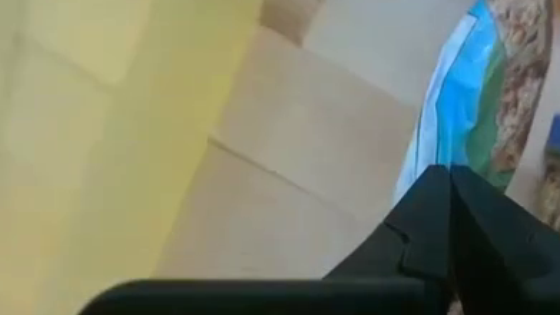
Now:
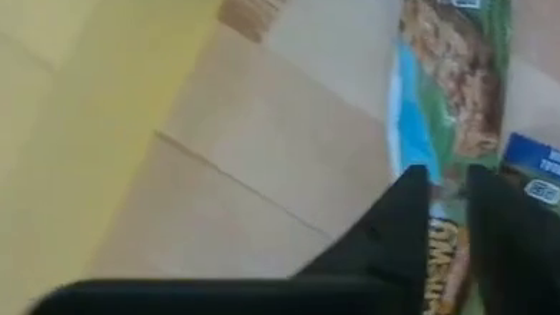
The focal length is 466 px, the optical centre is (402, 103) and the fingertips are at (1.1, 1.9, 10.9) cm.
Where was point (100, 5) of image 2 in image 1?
[149, 21]
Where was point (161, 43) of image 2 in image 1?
[206, 52]
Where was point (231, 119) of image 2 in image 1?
[276, 120]
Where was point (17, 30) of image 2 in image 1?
[74, 51]
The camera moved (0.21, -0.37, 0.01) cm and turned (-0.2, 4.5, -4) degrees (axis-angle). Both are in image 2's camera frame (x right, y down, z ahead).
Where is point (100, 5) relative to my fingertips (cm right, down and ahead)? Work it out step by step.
Same point in image 1: (149, 21)
Lens distortion: small
With the camera's turn undone = (149, 21) rotated by (0.2, -4.5, 4) degrees = (106, -4)
Parallax in y = -4 - 5 = -9 px, too small to triangulate
Estimated depth: about 15.9 cm
Right of the camera = (x - centre x) * depth / focal length = (100 - 402) * 15.9 / 466 = -10.3 cm
Down from the camera = (y - centre y) * depth / focal length = (5 - 103) * 15.9 / 466 = -3.3 cm
Offset = (right, down, depth) - fingertips = (-10.3, -3.3, 15.9) - (1.1, 1.9, 10.9) = (-11.4, -5.2, 5.0) cm
Between the fingers? no
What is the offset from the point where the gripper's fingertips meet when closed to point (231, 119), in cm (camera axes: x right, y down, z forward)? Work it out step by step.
Same point in image 1: (276, 120)
Lens distortion: small
With the camera's turn undone = (276, 120) rotated by (0.2, -4.5, 4) degrees = (235, 108)
Parallax in y = 108 - 119 = -11 px
Pixels from centre = 108 - 103 = 5 px
Depth = (focal length * move down - pixels from centre * move ahead) / parallax = (466 * (-0.37) - 5 * 0.01) / (-11) = (-172.42 - 0.05) / (-11) = -172.47 / (-11) = 15.7 cm
Right of the camera = (x - centre x) * depth / focal length = (231 - 402) * 15.7 / 466 = -5.8 cm
Down from the camera = (y - centre y) * depth / focal length = (119 - 103) * 15.7 / 466 = 0.5 cm
Offset = (right, down, depth) - fingertips = (-5.8, 0.5, 15.7) - (1.1, 1.9, 10.9) = (-6.9, -1.4, 4.8) cm
Between the fingers? no
